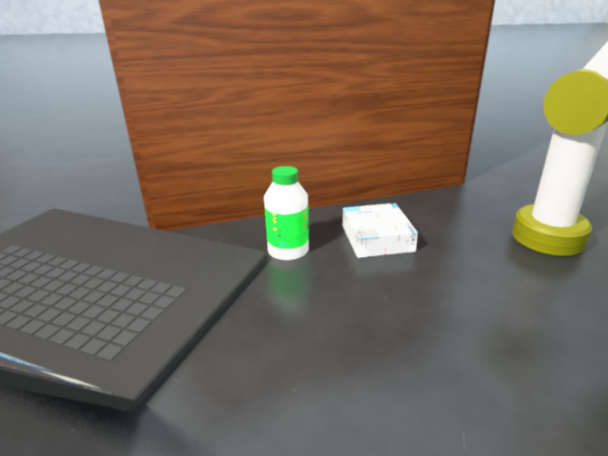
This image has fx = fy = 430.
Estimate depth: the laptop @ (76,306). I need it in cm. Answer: 45.9 centimeters.
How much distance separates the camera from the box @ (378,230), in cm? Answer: 55.0 centimeters.
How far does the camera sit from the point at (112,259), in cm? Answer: 53.8 centimeters.
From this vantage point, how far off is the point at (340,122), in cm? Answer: 62.3 centimeters.
